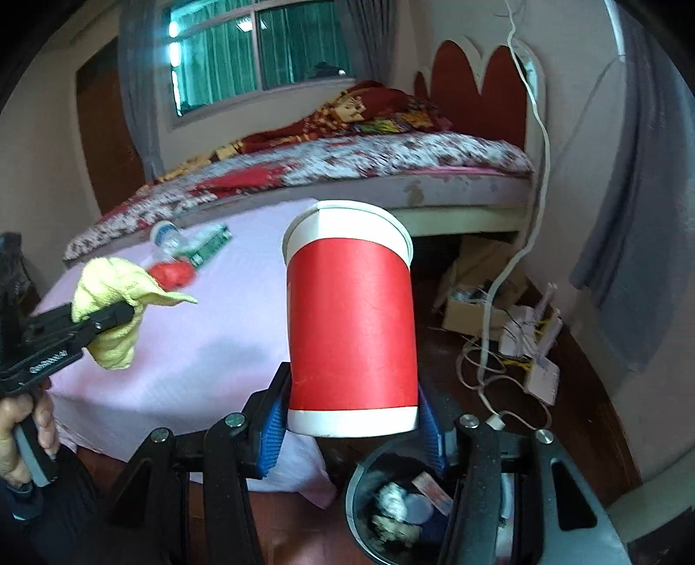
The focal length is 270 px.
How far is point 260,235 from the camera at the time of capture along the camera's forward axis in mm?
502

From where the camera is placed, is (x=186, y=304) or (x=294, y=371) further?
(x=186, y=304)

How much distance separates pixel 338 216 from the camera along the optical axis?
0.094 m

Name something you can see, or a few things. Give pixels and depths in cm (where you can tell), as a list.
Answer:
- red paper cup (352, 321): 8.4 cm
- grey curtain (629, 260)
- cardboard box (473, 313): 75.8 cm
- dark round trash bin (360, 486): 33.0 cm

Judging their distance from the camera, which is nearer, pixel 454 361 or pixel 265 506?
pixel 265 506

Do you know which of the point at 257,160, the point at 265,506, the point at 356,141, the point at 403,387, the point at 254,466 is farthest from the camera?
the point at 356,141

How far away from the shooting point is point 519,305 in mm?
849

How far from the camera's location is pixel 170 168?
173.5 cm

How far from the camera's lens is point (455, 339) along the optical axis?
2.640 feet

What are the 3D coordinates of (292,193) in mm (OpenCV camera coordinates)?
(-155, -287, 671)

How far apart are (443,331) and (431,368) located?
155 mm

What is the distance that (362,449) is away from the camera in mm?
581

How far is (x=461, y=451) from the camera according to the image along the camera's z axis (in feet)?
0.211

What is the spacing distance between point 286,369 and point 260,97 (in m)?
2.253

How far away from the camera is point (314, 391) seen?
8.2 cm

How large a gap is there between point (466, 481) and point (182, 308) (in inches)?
16.19

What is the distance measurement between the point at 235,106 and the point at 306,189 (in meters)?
1.708

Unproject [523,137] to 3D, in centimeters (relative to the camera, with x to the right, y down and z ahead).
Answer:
(58.9, -54.9, 64.2)
